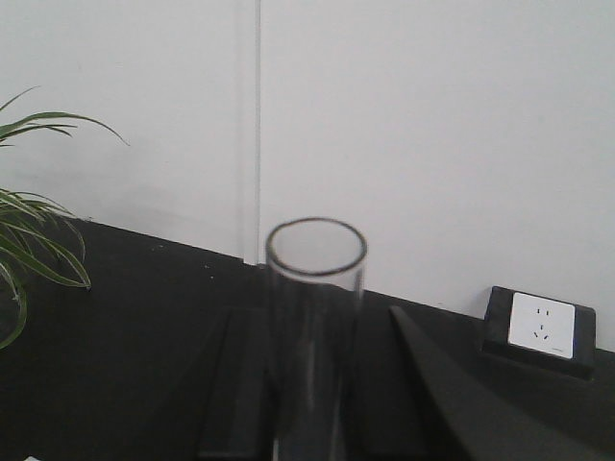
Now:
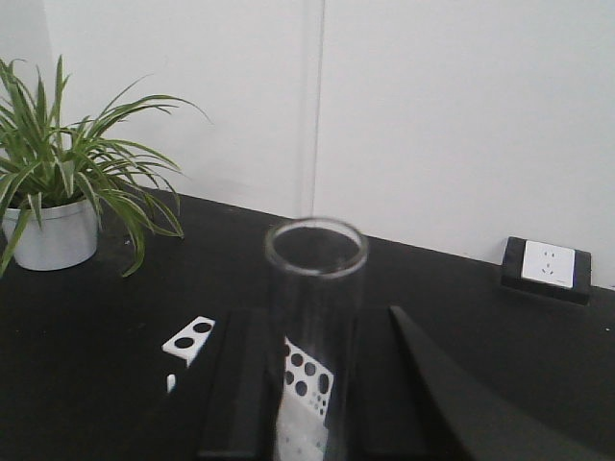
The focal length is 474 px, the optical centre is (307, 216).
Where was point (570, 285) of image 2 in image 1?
[569, 355]
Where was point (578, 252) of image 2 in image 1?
[578, 308]
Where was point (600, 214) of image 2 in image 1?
[606, 263]
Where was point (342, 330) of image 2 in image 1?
on the gripper
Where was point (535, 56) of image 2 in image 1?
[524, 63]
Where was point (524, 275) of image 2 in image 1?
[511, 339]
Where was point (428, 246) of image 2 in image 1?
[395, 294]
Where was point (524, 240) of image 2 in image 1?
[511, 292]
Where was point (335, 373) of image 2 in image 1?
moved
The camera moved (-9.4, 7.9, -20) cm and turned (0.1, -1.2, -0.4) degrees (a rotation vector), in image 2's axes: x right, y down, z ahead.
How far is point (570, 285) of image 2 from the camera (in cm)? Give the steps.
Match in image 1: (569, 355)
Lens distortion: small
With the camera's turn undone = (569, 355) rotated by (-0.1, 1.2, 0.4) degrees = (581, 359)
Shift in y = 359 - 285 = 74 px
Pixels from centre = 359 - 216 = 143 px
Depth = (focal length · move down - pixels from centre · move ahead) / shift = (474 · 7.9 - 143 · (-20)) / 74 = (3744.6 - (-2860)) / 74 = 6604.6 / 74 = 89.3 cm
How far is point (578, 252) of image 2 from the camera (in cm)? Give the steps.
Match in image 1: (578, 308)
Lens distortion: small
With the camera's turn undone = (578, 308) rotated by (-0.1, 1.2, 0.4) degrees = (591, 312)
Shift in y = 312 - 252 = 60 px
Pixels from centre = 312 - 216 = 96 px
Depth = (focal length · move down - pixels from centre · move ahead) / shift = (474 · 7.9 - 96 · (-20)) / 60 = (3744.6 - (-1920)) / 60 = 5664.6 / 60 = 94.4 cm
